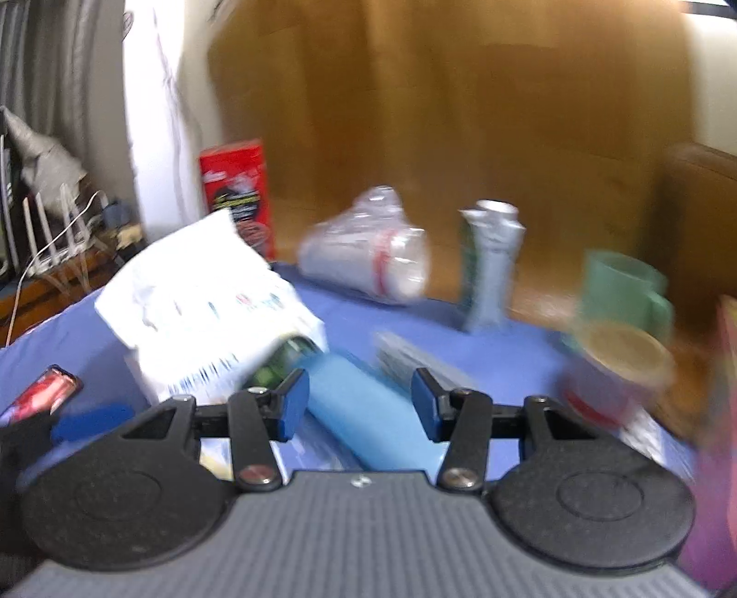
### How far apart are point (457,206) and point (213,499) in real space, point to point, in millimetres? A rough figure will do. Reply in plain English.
Straight line: 414 mm.

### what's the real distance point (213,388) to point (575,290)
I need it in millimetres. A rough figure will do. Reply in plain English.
That's roughly 388 mm.

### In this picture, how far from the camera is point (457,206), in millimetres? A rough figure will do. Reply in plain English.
The depth is 405 mm.

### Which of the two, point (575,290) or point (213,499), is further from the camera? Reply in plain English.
Point (575,290) is further.

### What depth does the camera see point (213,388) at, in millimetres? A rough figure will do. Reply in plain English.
Around 210 mm.

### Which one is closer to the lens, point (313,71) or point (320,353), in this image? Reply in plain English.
Point (320,353), it seems.

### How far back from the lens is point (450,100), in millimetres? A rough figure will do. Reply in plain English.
It's roughly 348 mm from the lens.

